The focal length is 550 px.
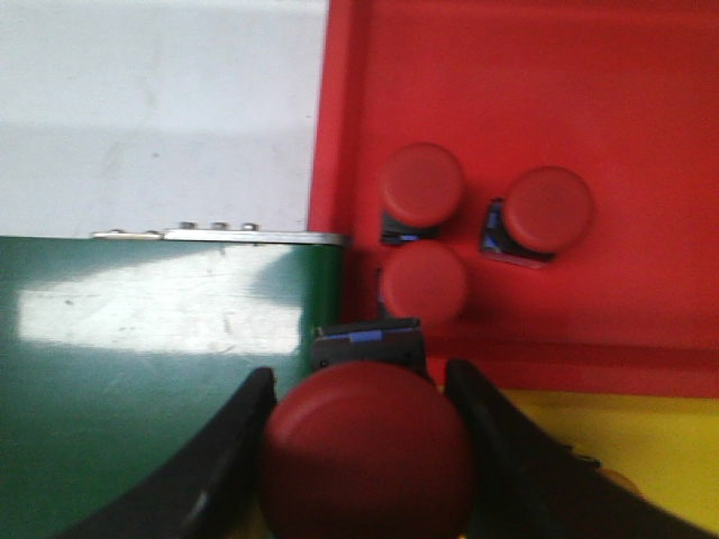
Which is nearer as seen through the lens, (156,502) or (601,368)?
(156,502)

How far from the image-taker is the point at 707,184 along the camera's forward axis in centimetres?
31.3

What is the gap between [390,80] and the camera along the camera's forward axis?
1.058ft

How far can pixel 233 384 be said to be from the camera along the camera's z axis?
233 mm

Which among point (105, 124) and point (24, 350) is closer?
point (24, 350)

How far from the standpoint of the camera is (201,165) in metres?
0.32

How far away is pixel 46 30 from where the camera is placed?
331 mm

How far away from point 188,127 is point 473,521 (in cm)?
28.2

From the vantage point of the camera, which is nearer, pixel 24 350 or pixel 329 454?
pixel 329 454

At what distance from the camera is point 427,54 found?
325 millimetres

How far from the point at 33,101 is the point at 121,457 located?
0.712 feet

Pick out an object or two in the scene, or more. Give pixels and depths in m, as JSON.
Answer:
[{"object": "red tray", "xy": [629, 91], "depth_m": 0.321}, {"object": "yellow tray", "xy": [640, 450], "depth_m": 0.292}]

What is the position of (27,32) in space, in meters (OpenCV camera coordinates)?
(-0.195, -0.133, 0.331)

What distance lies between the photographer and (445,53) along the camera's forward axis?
1.066 ft

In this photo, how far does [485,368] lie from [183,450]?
0.21 meters

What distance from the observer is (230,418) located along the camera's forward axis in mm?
90

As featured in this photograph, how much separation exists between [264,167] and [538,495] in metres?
0.27

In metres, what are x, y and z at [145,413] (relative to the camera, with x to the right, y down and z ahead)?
(-0.087, 0.065, 0.232)
